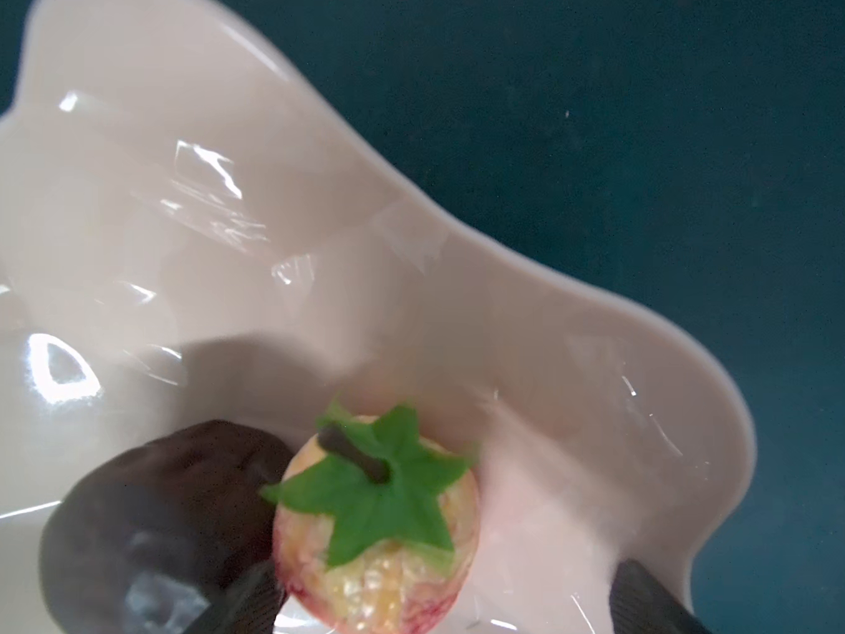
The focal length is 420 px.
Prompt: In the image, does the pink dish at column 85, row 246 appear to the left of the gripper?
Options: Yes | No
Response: Yes

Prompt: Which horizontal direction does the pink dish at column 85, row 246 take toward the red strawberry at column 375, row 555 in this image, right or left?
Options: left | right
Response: right

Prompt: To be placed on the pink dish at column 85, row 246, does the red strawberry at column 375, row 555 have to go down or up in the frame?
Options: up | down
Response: up

